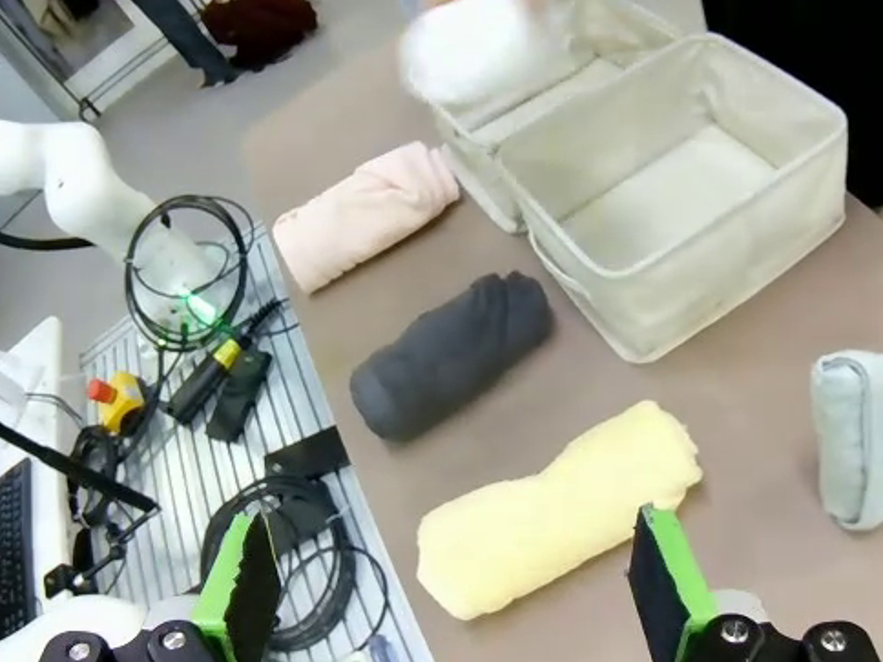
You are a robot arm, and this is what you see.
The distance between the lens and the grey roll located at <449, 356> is 24.1 inches.
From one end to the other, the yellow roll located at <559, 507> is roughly 9.5 inches.
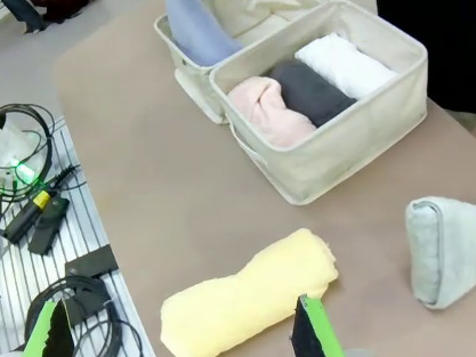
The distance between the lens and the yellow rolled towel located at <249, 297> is 19.2 inches.
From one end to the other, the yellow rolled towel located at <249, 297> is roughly 9.5 inches.
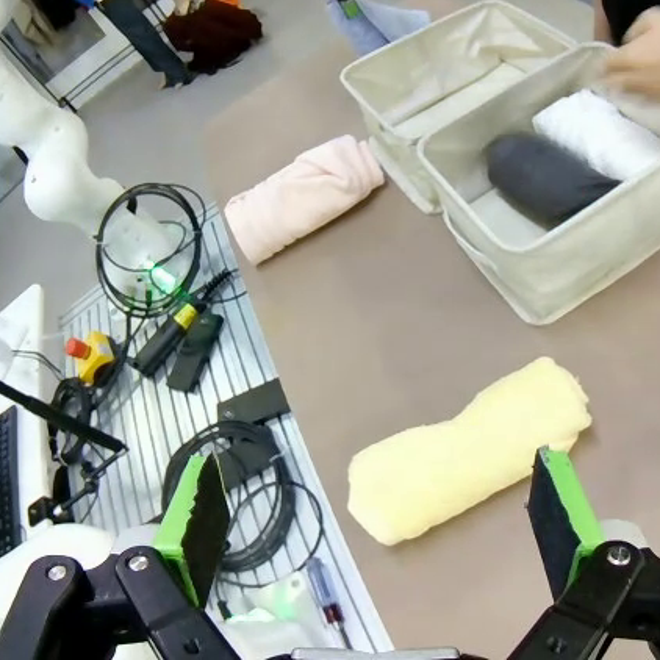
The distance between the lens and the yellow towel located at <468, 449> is 19.2 inches.
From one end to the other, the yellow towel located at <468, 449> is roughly 9.5 inches.
